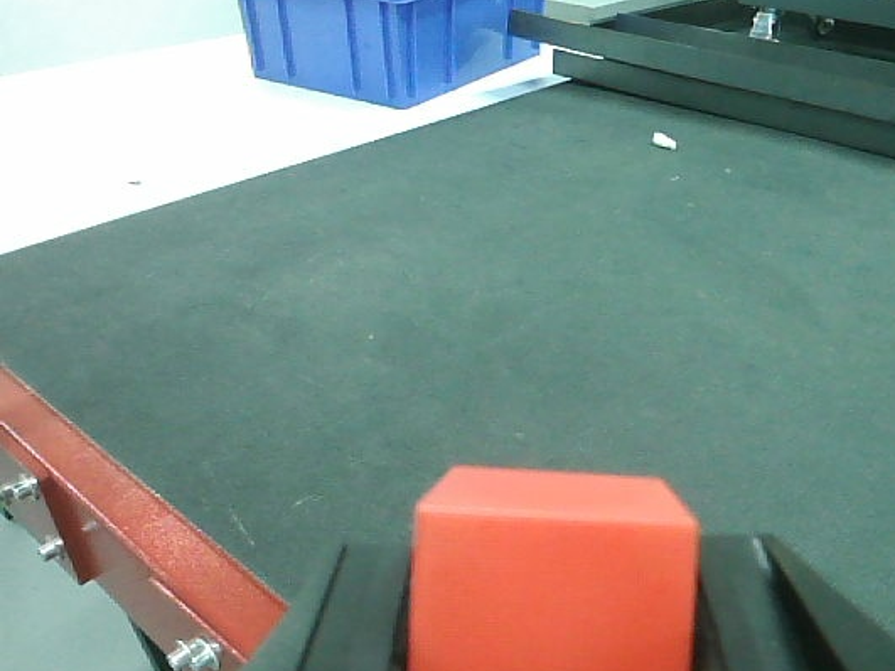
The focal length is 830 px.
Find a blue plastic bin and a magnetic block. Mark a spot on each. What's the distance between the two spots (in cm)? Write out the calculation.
Blue plastic bin: pixel (395, 49), depth ≈ 117.0 cm
Magnetic block: pixel (557, 577), depth ≈ 9.7 cm
Gap in the image plane ≈ 51.2 cm
Depth gap = 117.0 − 9.7 = 107.3 cm
Total distance = √(gap in the image plane² + depth gap²) = √(51.2² + 107.3²) = 118.9 cm
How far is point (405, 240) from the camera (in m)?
0.775
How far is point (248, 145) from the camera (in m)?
1.035
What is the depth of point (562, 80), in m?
1.272
